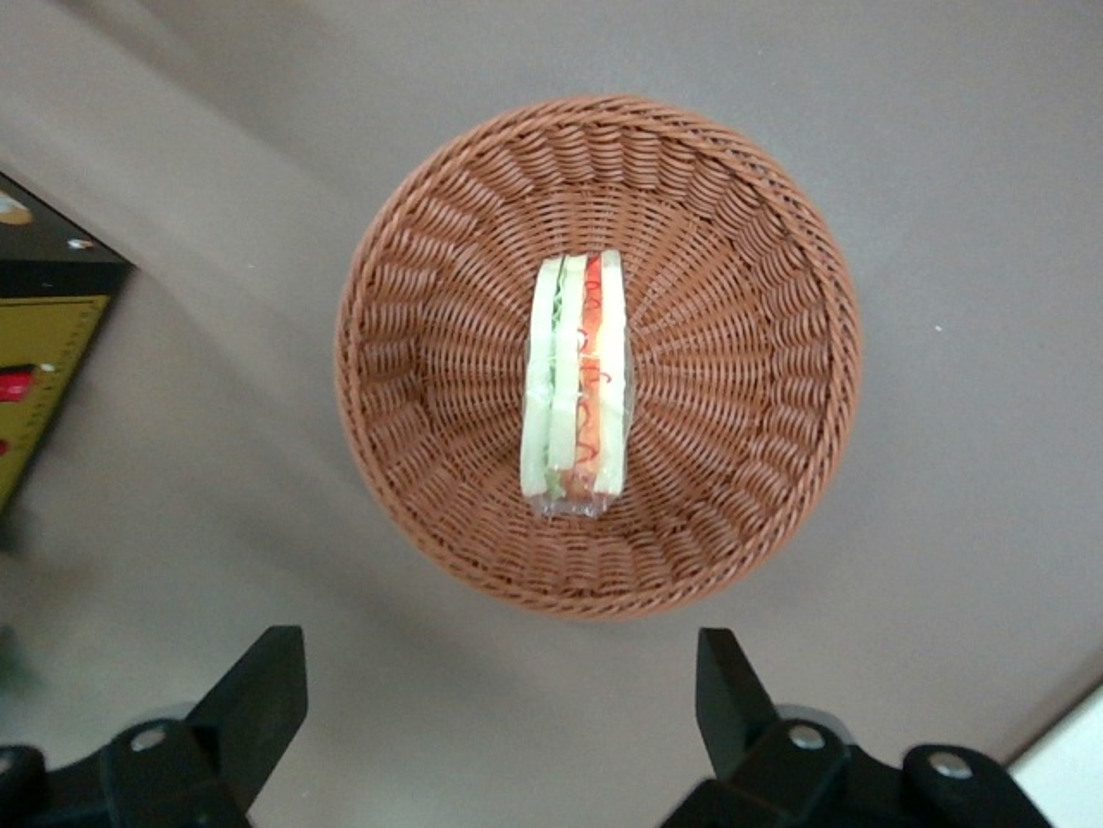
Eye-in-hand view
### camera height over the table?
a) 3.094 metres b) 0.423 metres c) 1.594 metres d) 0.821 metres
b)

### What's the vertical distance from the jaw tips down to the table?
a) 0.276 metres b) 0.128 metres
a)

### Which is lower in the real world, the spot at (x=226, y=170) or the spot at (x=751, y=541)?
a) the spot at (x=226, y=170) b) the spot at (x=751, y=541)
a)

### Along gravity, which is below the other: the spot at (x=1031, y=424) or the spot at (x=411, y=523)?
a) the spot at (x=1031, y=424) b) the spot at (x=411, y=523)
a)

